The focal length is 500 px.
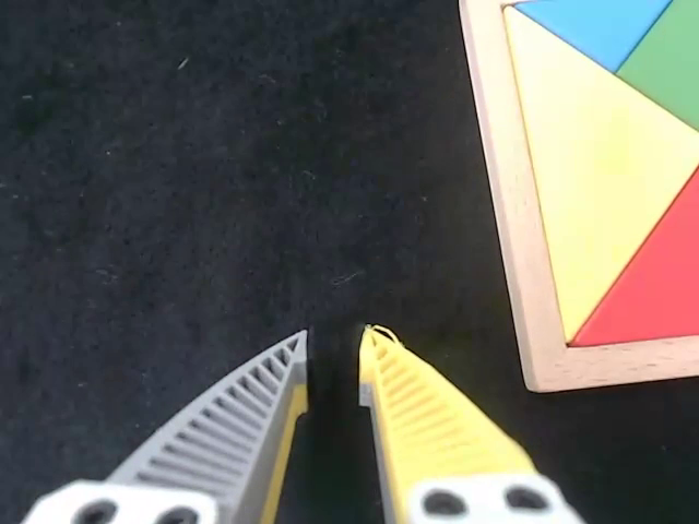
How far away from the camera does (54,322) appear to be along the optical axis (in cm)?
13.9

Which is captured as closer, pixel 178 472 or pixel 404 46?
pixel 178 472

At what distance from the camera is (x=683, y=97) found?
0.145 meters

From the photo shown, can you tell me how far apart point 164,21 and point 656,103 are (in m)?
0.148

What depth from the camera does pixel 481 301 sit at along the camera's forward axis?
0.139m

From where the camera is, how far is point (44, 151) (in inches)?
5.77

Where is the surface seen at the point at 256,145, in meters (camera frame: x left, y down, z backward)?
(0.024, -0.032, -0.146)

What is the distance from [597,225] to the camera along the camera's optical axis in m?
0.140

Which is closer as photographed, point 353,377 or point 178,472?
point 178,472

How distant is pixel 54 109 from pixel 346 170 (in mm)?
89

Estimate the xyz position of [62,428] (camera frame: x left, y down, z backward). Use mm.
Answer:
(74, 47, -135)

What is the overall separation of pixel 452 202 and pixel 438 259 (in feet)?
0.056

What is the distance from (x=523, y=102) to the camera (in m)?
0.145

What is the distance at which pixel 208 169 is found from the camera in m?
0.145

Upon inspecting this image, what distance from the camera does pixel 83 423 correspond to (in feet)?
0.443

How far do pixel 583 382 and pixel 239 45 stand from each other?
13.7 cm

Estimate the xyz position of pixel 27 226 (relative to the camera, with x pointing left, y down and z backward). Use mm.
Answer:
(89, -8, -143)

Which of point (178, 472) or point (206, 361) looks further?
point (206, 361)

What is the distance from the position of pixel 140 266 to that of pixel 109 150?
1.43 inches

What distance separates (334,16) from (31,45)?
93 mm

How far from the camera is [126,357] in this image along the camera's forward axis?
5.39 inches
